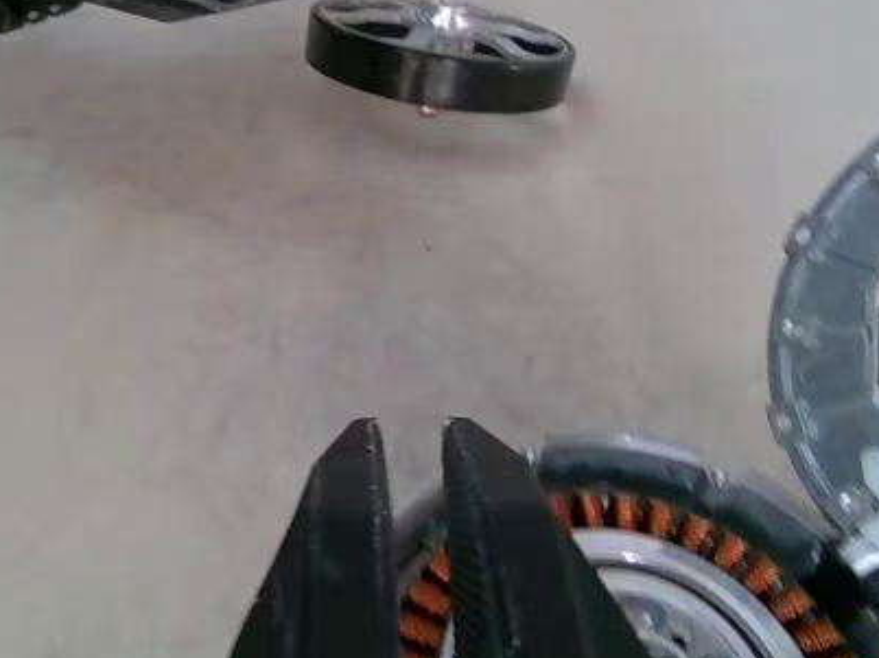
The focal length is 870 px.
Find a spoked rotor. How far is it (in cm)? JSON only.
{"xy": [438, 53], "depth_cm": 22.8}
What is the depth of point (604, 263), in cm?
21.9
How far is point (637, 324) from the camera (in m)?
0.203
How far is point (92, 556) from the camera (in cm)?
16.5
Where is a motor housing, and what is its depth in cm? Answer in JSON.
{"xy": [678, 652], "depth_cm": 12.9}
